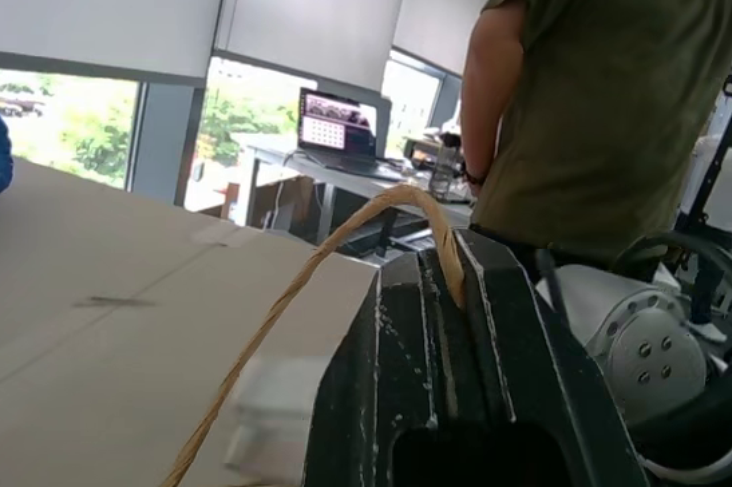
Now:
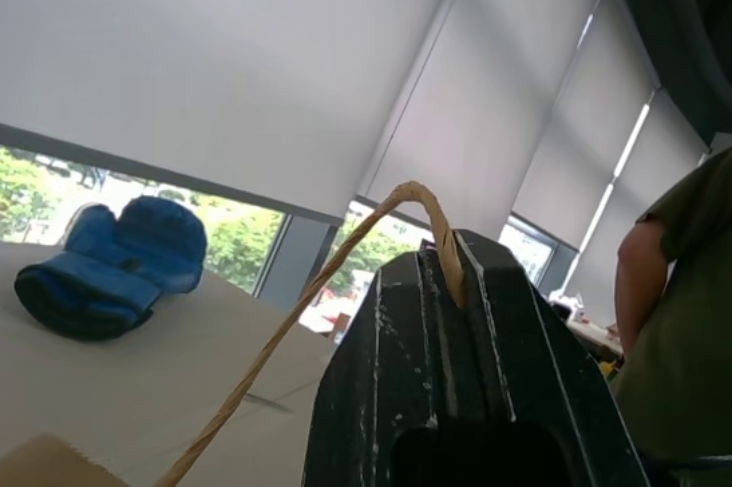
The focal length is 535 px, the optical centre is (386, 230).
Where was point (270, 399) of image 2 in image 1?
[127, 297]
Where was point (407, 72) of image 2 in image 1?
out of view
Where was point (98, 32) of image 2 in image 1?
out of view
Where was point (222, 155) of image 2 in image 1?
[22, 17]
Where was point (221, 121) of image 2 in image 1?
out of view
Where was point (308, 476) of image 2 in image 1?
on the gripper
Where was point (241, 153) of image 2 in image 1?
[48, 11]
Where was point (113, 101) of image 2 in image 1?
out of view
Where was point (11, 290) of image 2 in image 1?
out of view
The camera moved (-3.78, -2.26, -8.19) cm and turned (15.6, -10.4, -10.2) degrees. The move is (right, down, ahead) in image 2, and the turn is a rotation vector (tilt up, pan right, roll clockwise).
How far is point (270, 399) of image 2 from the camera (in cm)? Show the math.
Match in image 1: (127, 297)
Lens distortion: small
Without the rotation = (127, 297) rotated by (-15.6, 10.4, 10.2) degrees = (206, 403)
Disparity in x = 206 - 270 = -64 px
Pixels from centre = 206 - 386 = -180 px
Depth = (focal length · move right - pixels from centre · move ahead) / disparity = (535 · (-3.78) - (-180) · (-8.19)) / (-64) = (-2022.3 - 1474.2) / (-64) = -3496.5 / (-64) = 54.6 cm
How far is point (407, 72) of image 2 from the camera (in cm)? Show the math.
Match in image 1: out of view, so can't triangulate
Estimated depth ≈ 169.9 cm
